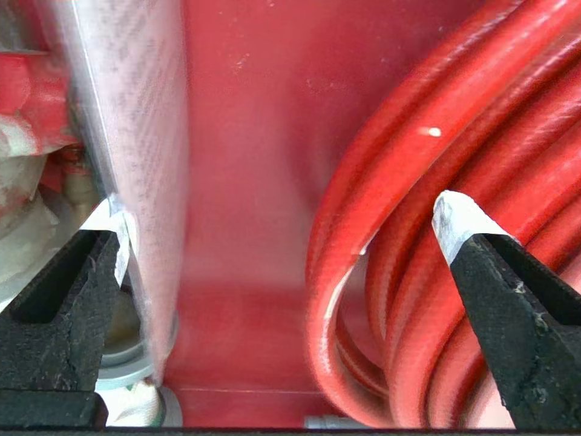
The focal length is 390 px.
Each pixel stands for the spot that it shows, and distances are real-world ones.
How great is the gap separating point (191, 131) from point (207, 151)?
19 mm

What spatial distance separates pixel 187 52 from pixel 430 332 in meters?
0.194

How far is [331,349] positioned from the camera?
23.2cm

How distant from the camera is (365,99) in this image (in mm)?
247

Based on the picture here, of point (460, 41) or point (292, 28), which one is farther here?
point (292, 28)

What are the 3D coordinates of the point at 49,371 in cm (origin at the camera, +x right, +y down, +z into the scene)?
(-4.3, 2.7, 6.5)

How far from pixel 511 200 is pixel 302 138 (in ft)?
0.452

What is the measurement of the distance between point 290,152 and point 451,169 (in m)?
0.112

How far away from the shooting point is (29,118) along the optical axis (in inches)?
5.33

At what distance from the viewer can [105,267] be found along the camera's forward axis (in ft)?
0.294

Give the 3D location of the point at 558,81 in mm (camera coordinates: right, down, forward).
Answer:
(108, -55, 167)

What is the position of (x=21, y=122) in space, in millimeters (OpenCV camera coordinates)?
(-99, -35, 134)

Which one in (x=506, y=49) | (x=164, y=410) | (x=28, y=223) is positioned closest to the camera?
(x=506, y=49)

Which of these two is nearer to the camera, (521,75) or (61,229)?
(521,75)

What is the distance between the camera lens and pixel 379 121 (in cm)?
19.0

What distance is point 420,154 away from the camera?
0.536 ft

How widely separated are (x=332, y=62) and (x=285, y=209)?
0.116 metres

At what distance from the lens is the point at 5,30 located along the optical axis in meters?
0.141

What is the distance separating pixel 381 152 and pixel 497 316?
101 mm

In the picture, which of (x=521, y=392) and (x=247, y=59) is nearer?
(x=521, y=392)

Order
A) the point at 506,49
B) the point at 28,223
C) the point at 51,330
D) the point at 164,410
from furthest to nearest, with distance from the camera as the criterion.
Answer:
the point at 164,410
the point at 28,223
the point at 506,49
the point at 51,330

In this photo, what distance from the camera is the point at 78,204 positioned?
23.5 centimetres

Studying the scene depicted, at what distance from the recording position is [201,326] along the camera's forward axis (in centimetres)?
41.0
